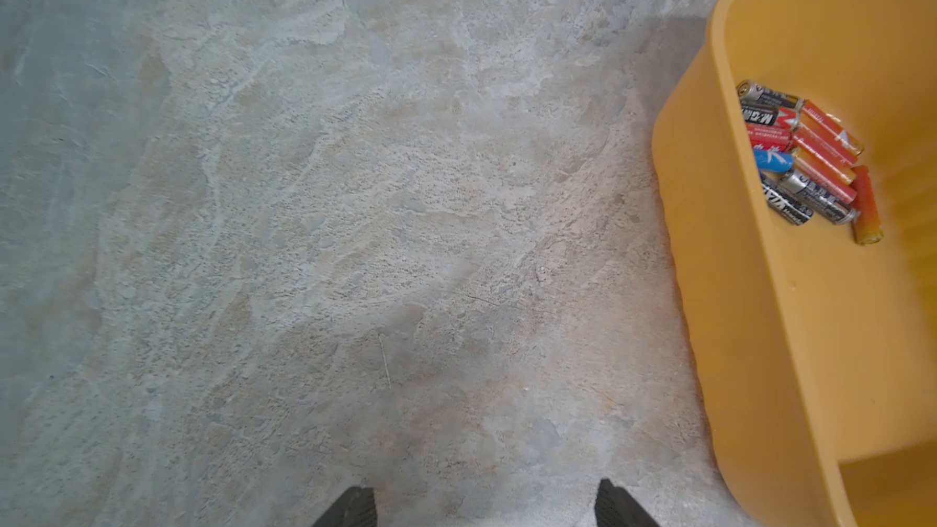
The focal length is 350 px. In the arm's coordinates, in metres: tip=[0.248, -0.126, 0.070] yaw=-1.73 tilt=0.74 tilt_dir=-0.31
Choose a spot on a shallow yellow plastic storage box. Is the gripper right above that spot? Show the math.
Shallow yellow plastic storage box: at (849, 342)
Spot straight below the gripper: (472, 457)
Gap right in the image ≈ 0.200 m
Gap up in the image ≈ 0.050 m
Image right, in the arm's axes = (cos(yaw), sin(yaw)) = (cos(-1.73), sin(-1.73)) = (-0.159, -0.987)
Image up, in the arm's axes = (-sin(yaw), cos(yaw)) = (0.987, -0.159)
Move = gap right * image right + gap up * image up = 0.200 * (-0.159, -0.987) + 0.050 * (0.987, -0.159) = (0.018, -0.205) m
Goal = tip + move = (0.248, -0.126) + (0.018, -0.205) = (0.266, -0.331) m
Distance to move = sqrt(0.018^2 + (-0.205)^2) = 0.206 m
Lined up (within 0.02 m)? 0.206 >= 0.02, so no
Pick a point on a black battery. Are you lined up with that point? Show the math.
Black battery: at (797, 185)
Spot straight below the gripper: (472, 457)
Gap right in the image ≈ 0.180 m
Gap up in the image ≈ 0.131 m
Image right, in the arm's axes = (cos(yaw), sin(yaw)) = (cos(-1.73), sin(-1.73)) = (-0.159, -0.987)
Image up, in the arm's axes = (-sin(yaw), cos(yaw)) = (0.987, -0.159)
Move = gap right * image right + gap up * image up = 0.180 * (-0.159, -0.987) + 0.131 * (0.987, -0.159) = (0.101, -0.198) m
Goal = tip + move = (0.248, -0.126) + (0.101, -0.198) = (0.349, -0.324) m
Distance to move = sqrt(0.101^2 + (-0.198)^2) = 0.222 m
Lined up (within 0.02 m)? 0.222 >= 0.02, so no
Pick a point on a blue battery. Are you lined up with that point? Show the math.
Blue battery: at (772, 161)
Spot straight below the gripper: (472, 457)
Gap right in the image ≈ 0.165 m
Gap up in the image ≈ 0.143 m
Image right, in the arm's axes = (cos(yaw), sin(yaw)) = (cos(-1.73), sin(-1.73)) = (-0.159, -0.987)
Image up, in the arm's axes = (-sin(yaw), cos(yaw)) = (0.987, -0.159)
Move = gap right * image right + gap up * image up = 0.165 * (-0.159, -0.987) + 0.143 * (0.987, -0.159) = (0.115, -0.186) m
Goal = tip + move = (0.248, -0.126) + (0.115, -0.186) = (0.363, -0.312) m
Distance to move = sqrt(0.115^2 + (-0.186)^2) = 0.219 m
Lined up (within 0.02 m)? 0.219 >= 0.02, so no
